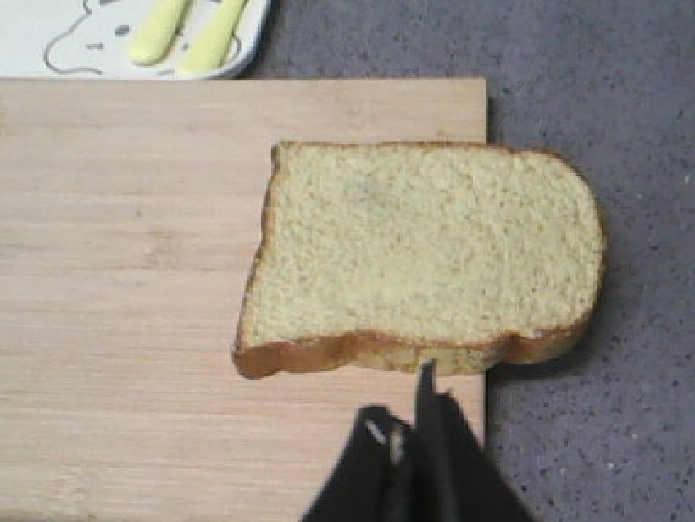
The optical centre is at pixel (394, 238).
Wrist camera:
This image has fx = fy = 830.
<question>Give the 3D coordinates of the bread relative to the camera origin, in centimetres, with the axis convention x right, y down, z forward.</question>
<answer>(0.6, 0.6, 33.6)</answer>
